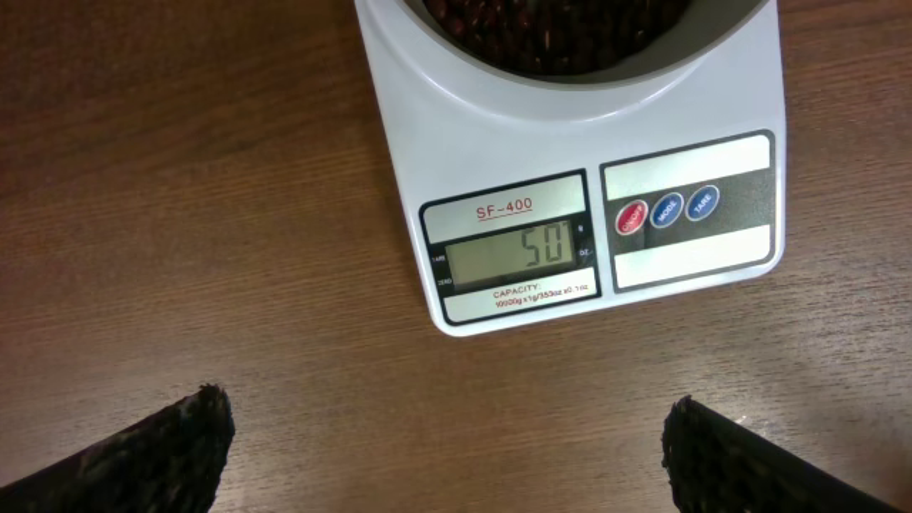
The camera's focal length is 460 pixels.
Starting from the current fingertip position, how should the arm move in the gripper frame to reach the white scale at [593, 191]?

Getting the fingertips onto the white scale requires moving 6 cm right, 1 cm up and 11 cm forward.

What's the approach-axis offset to the red button from the fingertips?

For the fingertips to be even with the red button, the arm must advance 11 cm.

do i go right to grab the red button?

Yes

